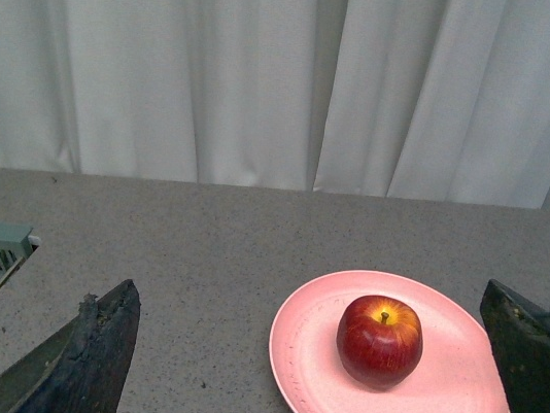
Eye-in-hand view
Is the apple more than 10 centimetres in width? (yes/no)
Answer:
no
